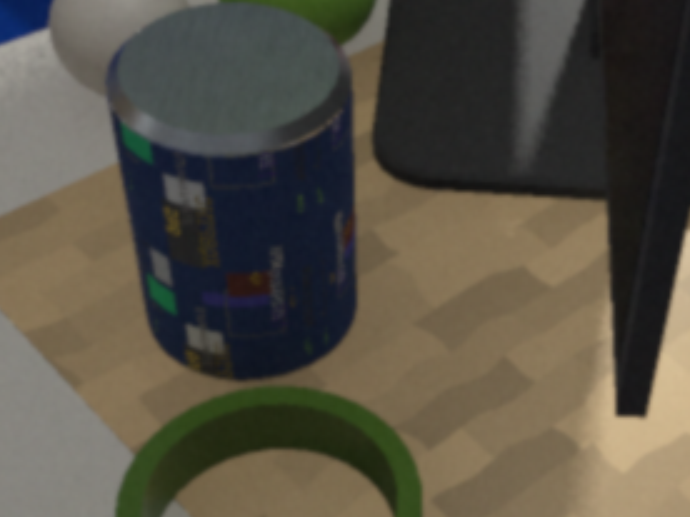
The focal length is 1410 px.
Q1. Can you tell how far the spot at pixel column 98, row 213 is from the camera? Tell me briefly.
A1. Somewhere near 22.1 inches.

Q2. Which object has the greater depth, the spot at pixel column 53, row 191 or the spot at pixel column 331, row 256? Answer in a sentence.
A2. The spot at pixel column 53, row 191, it's more distant.

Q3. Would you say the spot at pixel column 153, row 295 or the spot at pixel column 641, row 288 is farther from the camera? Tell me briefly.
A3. The spot at pixel column 153, row 295.

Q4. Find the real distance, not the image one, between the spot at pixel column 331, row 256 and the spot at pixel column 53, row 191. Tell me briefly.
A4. 5.8 inches

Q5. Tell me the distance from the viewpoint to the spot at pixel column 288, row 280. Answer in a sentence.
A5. I'd say 18.3 inches.

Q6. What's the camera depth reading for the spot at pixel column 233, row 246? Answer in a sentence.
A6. That's 17.7 inches.

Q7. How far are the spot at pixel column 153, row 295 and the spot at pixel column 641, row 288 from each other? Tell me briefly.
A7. ~8.3 inches

